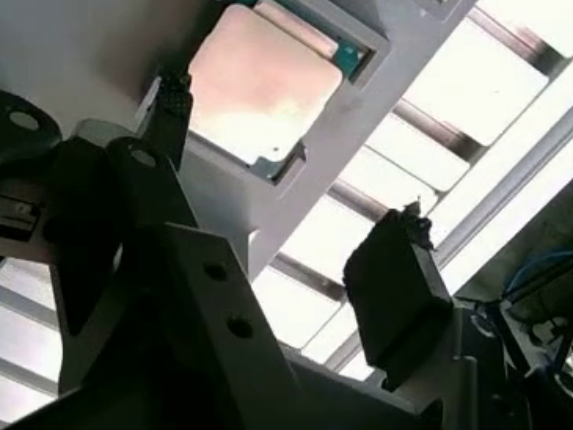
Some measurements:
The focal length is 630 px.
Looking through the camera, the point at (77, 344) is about 10.1 cm away.
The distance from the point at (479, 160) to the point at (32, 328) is 20.1 cm.
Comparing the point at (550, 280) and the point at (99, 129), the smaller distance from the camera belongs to the point at (99, 129).
